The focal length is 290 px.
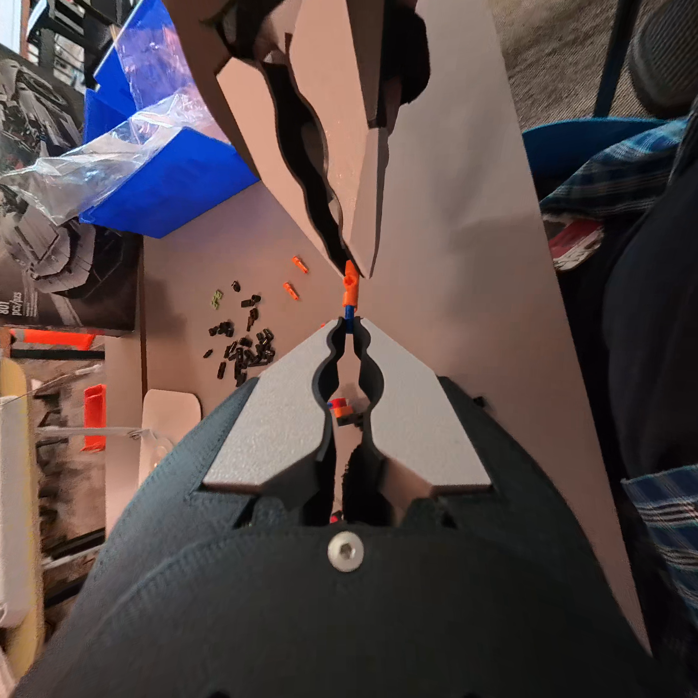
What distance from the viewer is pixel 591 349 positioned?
0.625 feet

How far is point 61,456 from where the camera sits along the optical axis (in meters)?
2.94

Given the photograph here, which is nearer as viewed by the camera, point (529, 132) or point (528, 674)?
point (528, 674)

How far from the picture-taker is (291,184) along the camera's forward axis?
0.438 ft

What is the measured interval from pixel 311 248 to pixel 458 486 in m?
0.29

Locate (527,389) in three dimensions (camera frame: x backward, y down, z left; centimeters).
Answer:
(-20.2, 2.8, -12.3)

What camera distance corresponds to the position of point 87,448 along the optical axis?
1865mm

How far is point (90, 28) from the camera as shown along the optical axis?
1.65 m

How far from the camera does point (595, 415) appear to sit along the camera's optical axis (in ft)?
0.63

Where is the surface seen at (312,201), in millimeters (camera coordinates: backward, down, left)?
(-137, -69, 17)

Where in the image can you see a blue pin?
(349, 320)

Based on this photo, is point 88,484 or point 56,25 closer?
point 56,25

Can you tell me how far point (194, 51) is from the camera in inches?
4.77

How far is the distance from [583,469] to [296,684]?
0.704 feet

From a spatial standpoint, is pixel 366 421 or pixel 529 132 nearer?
pixel 366 421

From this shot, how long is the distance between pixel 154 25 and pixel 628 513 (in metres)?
0.66

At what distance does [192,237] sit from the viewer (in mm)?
445

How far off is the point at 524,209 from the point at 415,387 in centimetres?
19.4
